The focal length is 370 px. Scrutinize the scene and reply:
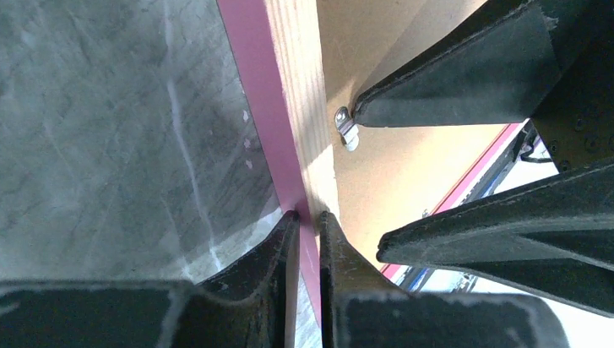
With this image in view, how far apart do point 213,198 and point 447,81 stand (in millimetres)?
92

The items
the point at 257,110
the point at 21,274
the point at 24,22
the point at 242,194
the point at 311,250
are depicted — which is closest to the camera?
the point at 24,22

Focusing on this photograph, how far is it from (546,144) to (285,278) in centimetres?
12.4

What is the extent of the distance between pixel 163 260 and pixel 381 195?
12.6 centimetres

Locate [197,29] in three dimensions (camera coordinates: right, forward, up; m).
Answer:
(-0.027, 0.093, 0.036)

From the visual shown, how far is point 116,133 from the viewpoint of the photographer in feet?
0.30

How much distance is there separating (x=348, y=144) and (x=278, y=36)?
74 millimetres

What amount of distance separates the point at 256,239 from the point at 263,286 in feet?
0.27

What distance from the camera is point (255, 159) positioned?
132 mm

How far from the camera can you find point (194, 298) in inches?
1.39

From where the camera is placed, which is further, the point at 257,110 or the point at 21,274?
the point at 257,110

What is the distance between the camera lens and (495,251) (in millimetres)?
102

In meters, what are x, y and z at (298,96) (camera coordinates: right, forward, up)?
(-0.002, 0.100, 0.021)

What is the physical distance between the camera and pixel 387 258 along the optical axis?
0.10 meters

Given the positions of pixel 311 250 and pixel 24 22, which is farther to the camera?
pixel 311 250

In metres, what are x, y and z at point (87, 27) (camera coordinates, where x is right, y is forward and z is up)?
(-0.044, 0.076, 0.030)

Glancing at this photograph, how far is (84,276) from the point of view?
0.341 feet

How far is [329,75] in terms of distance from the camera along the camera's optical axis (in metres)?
0.12

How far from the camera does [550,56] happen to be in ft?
0.40

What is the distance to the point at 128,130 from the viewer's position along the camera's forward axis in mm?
93

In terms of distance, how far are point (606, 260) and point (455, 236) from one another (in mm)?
41

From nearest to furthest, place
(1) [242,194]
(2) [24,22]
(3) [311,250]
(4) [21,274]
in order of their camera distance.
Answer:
(2) [24,22]
(4) [21,274]
(1) [242,194]
(3) [311,250]

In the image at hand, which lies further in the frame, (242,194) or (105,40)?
(242,194)
